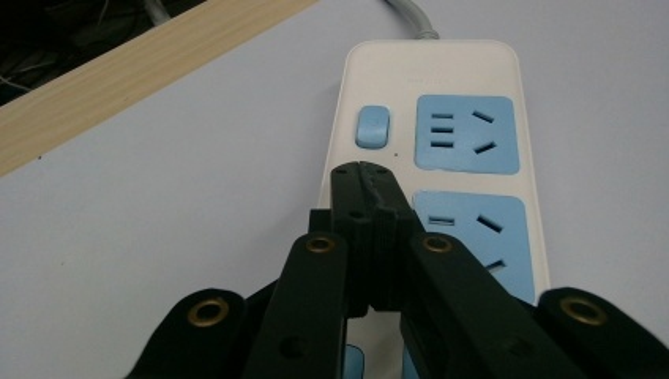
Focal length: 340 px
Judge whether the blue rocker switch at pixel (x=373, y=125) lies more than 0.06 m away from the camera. yes
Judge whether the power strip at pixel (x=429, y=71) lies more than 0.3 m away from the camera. no
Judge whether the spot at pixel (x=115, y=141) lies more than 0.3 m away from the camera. no
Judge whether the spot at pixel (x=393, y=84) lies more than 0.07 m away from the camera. yes
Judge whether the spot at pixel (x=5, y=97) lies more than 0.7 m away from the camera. yes
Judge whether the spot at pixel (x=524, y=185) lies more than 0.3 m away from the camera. no
